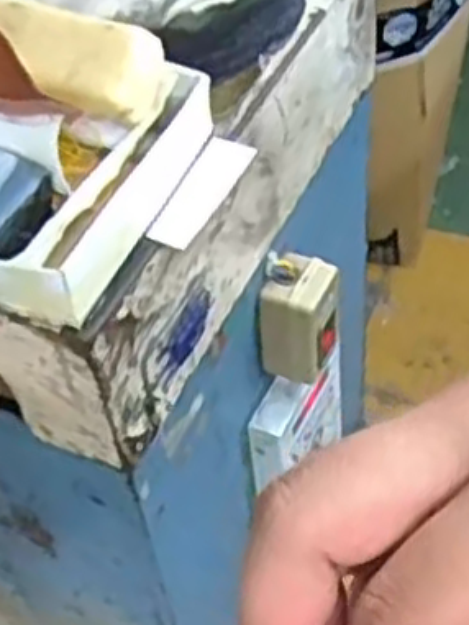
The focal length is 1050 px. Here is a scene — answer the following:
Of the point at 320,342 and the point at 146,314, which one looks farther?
the point at 320,342

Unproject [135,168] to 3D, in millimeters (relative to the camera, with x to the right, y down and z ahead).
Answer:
(-61, -90, 670)

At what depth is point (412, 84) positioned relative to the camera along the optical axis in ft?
5.414

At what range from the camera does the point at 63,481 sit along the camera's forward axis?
78.8 centimetres

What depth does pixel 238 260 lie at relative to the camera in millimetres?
782

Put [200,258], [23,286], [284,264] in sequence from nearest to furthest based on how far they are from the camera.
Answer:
[23,286] < [200,258] < [284,264]

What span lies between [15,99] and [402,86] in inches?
44.47

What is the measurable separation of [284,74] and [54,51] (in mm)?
183

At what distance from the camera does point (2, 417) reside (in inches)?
29.37

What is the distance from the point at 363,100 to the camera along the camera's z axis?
93.7cm

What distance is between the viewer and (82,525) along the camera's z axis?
2.741 feet

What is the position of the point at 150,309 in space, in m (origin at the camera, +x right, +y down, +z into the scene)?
(-0.052, -0.002, 0.667)

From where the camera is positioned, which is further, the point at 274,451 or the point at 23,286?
the point at 274,451

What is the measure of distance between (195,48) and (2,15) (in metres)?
0.120

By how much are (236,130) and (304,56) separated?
107 mm

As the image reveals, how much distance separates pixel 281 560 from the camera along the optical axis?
9.41 inches

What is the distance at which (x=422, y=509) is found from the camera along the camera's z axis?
239 millimetres

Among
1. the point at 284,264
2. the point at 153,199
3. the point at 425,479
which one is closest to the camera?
the point at 425,479

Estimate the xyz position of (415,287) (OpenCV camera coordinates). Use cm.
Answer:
(33.8, -4.6, 193.7)

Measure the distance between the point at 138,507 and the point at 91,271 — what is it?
0.238 meters

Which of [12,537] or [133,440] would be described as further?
[12,537]

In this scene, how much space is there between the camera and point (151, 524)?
0.793 m
